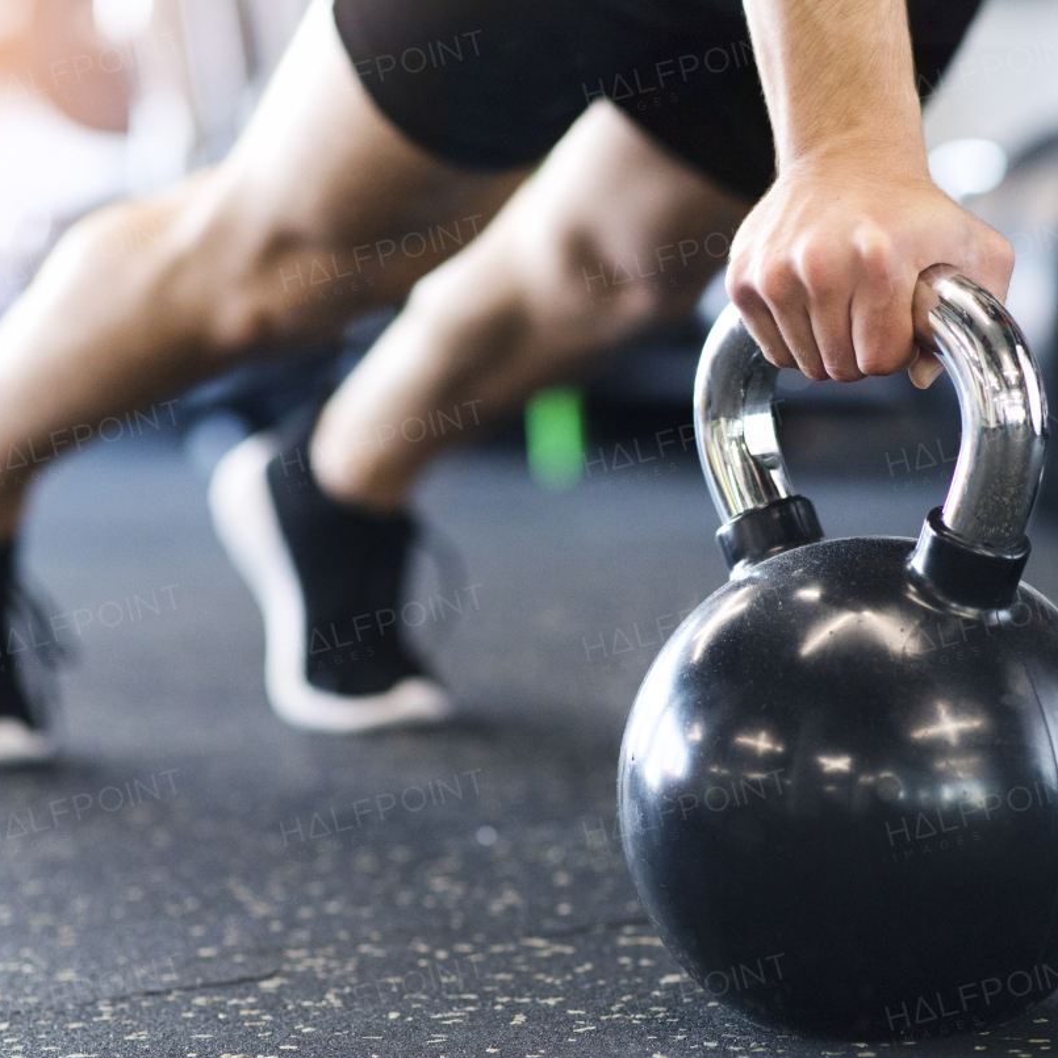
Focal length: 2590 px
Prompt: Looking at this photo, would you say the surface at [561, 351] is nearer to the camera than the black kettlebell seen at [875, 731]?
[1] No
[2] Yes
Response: 1

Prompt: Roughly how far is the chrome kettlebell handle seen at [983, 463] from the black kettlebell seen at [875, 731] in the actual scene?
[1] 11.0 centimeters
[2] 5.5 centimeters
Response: 1

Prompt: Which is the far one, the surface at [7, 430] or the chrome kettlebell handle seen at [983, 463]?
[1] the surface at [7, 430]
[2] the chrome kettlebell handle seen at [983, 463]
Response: 1

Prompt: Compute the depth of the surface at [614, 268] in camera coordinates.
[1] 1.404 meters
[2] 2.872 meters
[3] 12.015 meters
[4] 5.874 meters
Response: 1

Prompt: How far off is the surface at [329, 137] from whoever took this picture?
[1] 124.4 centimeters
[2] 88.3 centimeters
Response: 1

